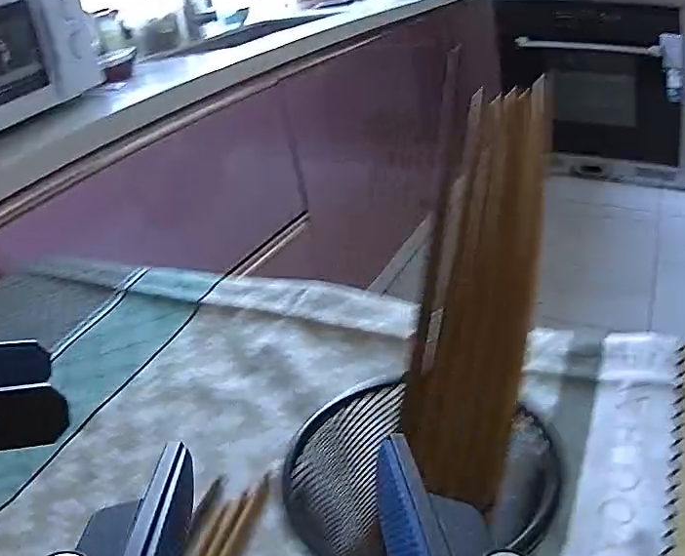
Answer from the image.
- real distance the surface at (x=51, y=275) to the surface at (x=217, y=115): 0.551 metres.
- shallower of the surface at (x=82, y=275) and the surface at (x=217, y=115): The surface at (x=82, y=275).
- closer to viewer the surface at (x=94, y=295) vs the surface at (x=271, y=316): The surface at (x=271, y=316).
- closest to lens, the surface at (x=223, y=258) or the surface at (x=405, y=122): The surface at (x=223, y=258).
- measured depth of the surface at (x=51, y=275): 0.542 metres.
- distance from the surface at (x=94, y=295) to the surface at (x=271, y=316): 0.185 metres.
